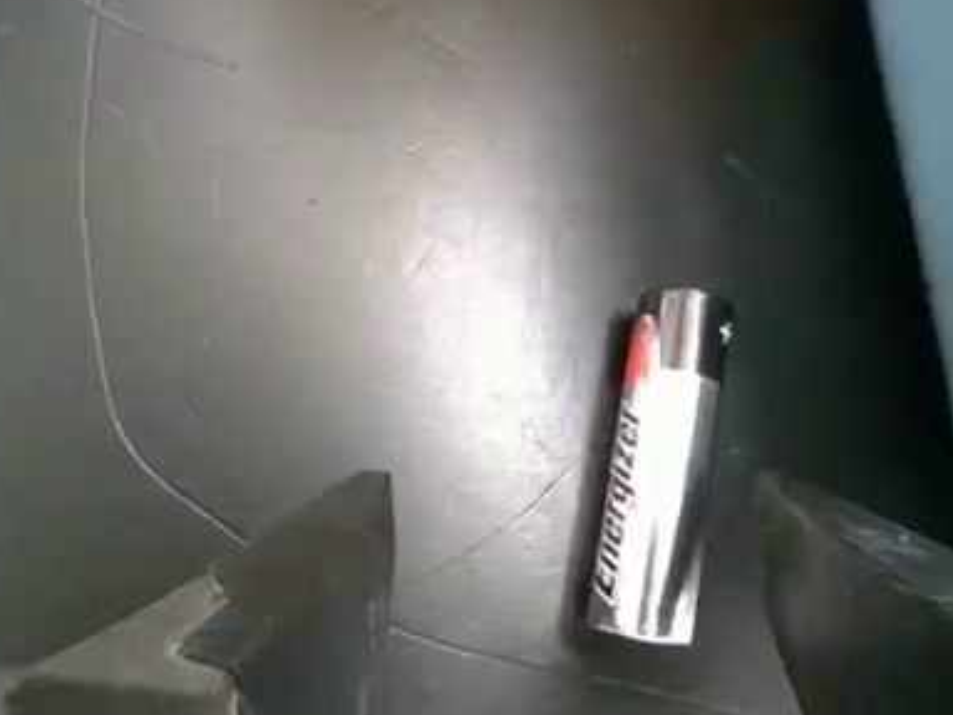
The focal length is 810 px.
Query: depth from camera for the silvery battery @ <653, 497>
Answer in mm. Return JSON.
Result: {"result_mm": 117}
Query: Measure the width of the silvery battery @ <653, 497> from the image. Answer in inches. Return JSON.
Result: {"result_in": 0.6}
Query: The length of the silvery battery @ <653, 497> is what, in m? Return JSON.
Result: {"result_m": 0.052}
